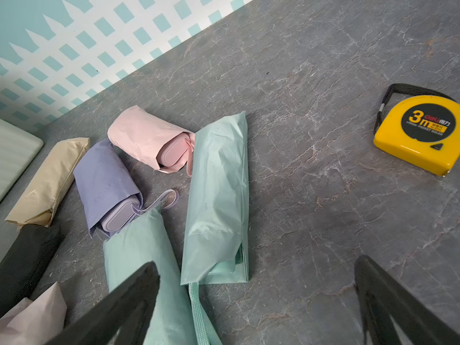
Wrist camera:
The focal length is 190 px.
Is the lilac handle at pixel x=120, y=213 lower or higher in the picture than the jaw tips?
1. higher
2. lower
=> 1
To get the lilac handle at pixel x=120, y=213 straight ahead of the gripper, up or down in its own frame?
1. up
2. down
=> 2
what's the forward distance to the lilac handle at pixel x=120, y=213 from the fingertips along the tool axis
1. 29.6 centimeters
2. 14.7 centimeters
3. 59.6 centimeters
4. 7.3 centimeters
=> 2
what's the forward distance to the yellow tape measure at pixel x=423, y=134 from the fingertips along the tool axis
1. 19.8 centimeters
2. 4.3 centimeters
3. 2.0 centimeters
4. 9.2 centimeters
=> 4
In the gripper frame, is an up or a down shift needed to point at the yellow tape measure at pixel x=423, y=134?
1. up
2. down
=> 1
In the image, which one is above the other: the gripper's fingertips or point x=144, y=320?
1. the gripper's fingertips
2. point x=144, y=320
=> 1
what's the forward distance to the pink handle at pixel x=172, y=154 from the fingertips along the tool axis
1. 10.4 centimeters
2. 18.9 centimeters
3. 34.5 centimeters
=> 2
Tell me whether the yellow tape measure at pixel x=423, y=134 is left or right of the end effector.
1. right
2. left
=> 1
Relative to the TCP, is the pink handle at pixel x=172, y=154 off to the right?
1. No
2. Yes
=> 1
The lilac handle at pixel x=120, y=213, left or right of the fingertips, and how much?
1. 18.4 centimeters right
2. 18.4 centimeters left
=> 2
